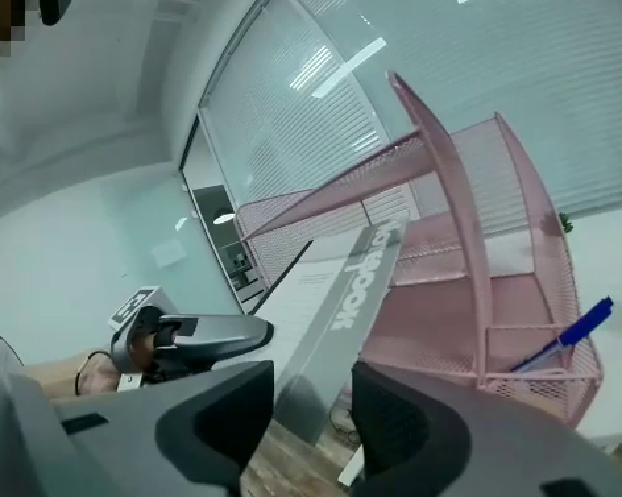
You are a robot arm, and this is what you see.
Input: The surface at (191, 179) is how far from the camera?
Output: 205.7 centimeters
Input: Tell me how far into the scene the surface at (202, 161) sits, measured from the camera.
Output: 190.0 centimeters
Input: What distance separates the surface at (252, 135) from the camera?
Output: 109.1 centimeters
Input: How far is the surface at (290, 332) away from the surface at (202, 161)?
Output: 231.9 centimeters
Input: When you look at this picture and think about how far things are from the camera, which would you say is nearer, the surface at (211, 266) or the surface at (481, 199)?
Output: the surface at (481, 199)
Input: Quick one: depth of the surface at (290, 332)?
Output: 13.7 centimeters
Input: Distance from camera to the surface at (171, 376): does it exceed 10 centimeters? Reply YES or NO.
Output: YES
